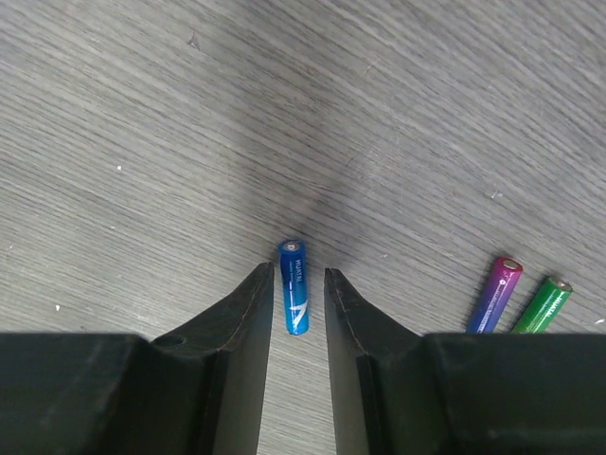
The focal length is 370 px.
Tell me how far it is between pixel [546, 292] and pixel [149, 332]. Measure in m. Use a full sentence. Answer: The distance separating pixel [546, 292] and pixel [149, 332] is roughly 0.177 metres.
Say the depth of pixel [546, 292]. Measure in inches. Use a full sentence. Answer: From where the picture was taken, pixel [546, 292] is about 6.1 inches away.
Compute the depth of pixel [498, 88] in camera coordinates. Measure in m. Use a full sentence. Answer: The range from the camera to pixel [498, 88] is 0.121 metres.
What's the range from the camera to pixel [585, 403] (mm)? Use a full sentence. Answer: Relative to the camera, pixel [585, 403] sits at a depth of 31 millimetres.
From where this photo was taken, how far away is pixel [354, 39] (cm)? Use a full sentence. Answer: The camera is separated from pixel [354, 39] by 11.3 centimetres.
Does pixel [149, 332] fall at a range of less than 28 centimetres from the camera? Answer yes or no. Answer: yes
